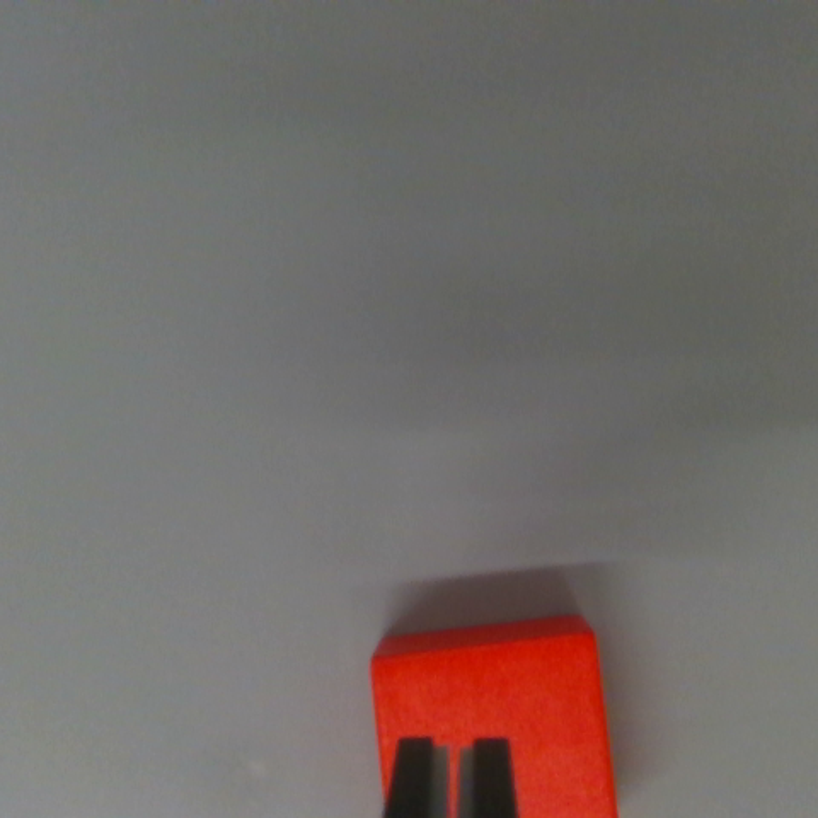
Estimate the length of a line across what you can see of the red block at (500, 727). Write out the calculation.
Actual span ≈ 4.3 cm
Edges: (381, 741), (603, 715)
Apparent span = √((603 - 381)² + (741 - 715)²) = 224 px
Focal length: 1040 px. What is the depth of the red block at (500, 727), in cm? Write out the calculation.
Depth = focal length × actual span / apparent span = 1040 × 4.3 / 224 = 20.0 cm
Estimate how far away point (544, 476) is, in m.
0.221
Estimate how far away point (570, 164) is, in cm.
22.2
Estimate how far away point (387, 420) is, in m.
0.221
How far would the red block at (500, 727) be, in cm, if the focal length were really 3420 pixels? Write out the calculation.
Depth = focal length × actual span / apparent span = 3420 × 4.3 / 224 = 65.7 cm
